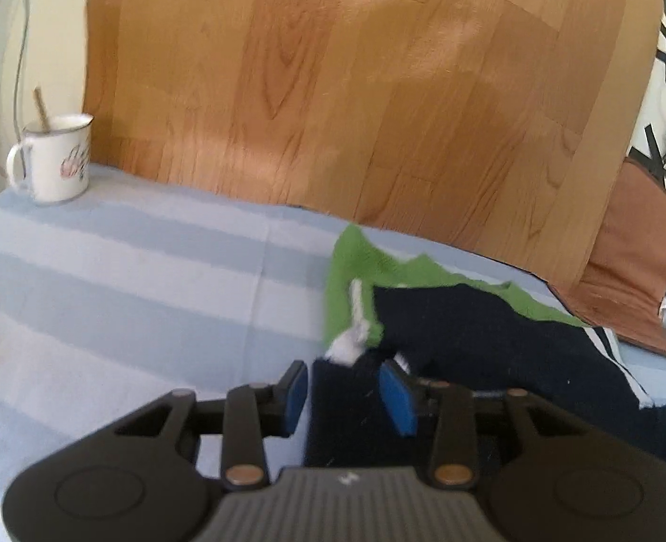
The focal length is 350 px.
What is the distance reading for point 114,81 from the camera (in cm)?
34.8

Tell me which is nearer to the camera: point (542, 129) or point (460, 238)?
point (542, 129)

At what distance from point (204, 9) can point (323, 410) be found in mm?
420

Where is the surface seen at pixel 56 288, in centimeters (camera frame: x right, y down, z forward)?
(-21.3, 1.1, 21.0)

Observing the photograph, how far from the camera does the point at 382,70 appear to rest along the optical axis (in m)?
0.35

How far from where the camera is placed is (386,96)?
373 millimetres

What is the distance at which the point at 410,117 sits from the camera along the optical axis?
38.7 cm

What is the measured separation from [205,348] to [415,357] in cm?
13.5

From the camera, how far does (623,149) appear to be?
36.9cm

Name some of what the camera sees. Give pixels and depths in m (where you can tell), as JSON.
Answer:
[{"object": "wood-grain board", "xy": [340, 103], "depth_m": 0.381}, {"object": "enamel mug", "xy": [57, 161], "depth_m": 0.276}, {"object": "white cord", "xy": [356, 309]}]

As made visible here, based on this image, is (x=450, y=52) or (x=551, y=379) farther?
(x=450, y=52)

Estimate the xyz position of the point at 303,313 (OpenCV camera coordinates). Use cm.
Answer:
(-2.3, 3.2, 26.9)

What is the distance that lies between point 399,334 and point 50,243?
0.31m

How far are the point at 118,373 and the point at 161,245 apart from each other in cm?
14.5

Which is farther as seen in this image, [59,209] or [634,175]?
[634,175]

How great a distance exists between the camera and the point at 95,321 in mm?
200

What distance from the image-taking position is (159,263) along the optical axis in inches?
10.66

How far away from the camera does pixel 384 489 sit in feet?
0.17
